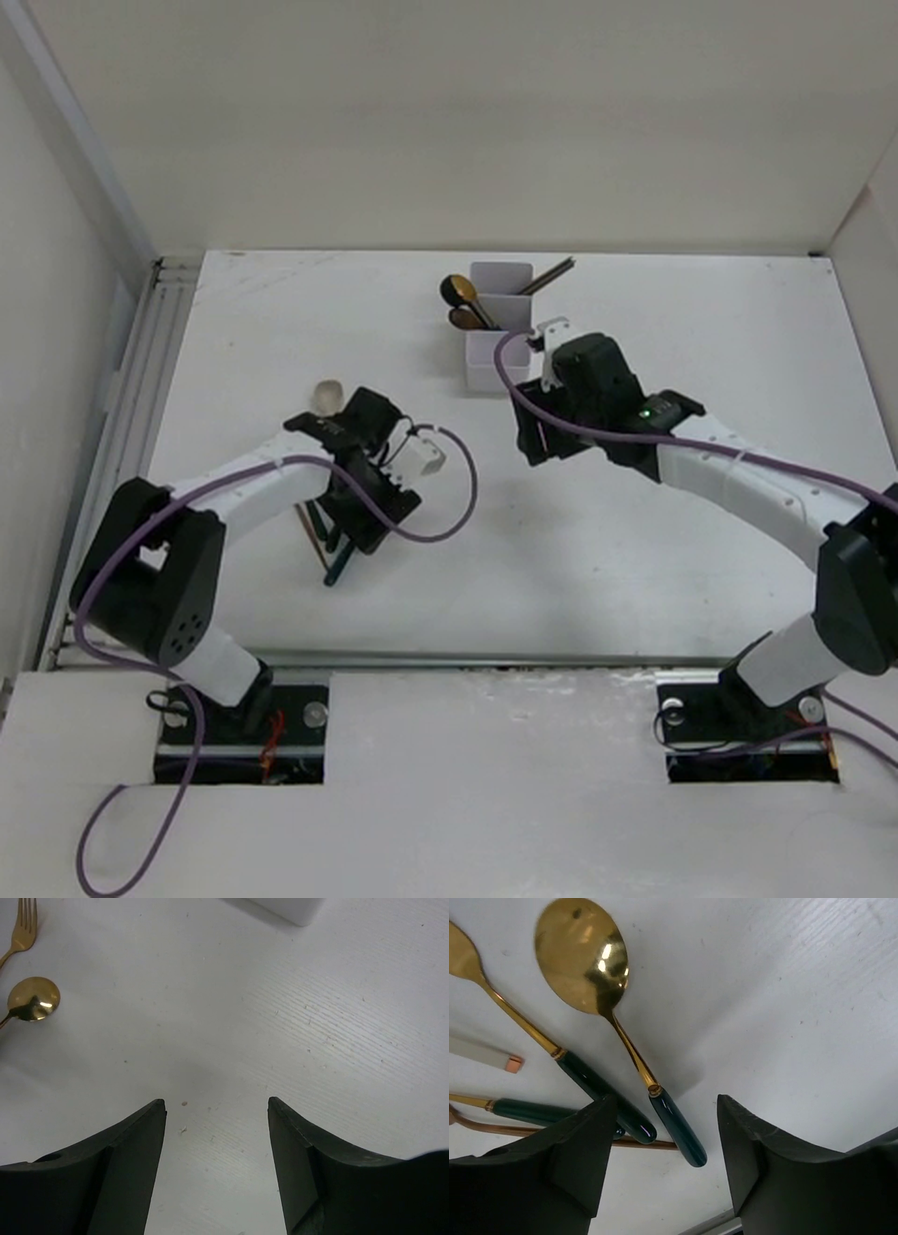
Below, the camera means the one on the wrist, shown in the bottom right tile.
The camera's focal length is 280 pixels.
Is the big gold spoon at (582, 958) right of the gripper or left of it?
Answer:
My answer: left.
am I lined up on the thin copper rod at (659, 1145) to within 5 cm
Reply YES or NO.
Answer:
NO
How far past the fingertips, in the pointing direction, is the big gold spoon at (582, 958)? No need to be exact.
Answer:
About 0.04 m.
